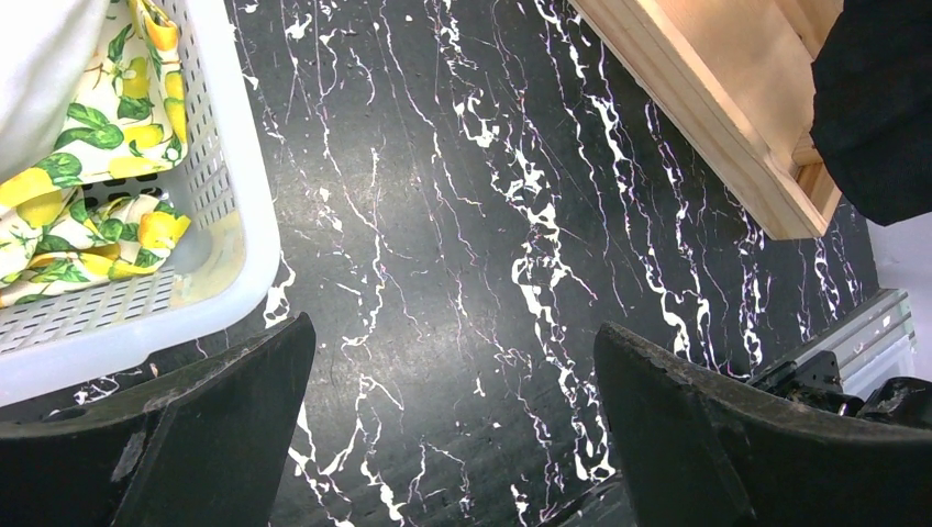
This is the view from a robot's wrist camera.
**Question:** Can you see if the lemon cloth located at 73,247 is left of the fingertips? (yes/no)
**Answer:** Yes

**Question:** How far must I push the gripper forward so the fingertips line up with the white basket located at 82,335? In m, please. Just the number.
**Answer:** 0.013

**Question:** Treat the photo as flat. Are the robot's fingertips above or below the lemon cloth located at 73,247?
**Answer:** Below

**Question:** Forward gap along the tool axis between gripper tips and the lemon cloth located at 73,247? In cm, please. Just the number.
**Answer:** 7.1

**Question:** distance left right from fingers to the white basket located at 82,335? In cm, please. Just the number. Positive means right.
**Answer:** -14.2

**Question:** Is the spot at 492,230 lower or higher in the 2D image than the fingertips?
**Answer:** Higher

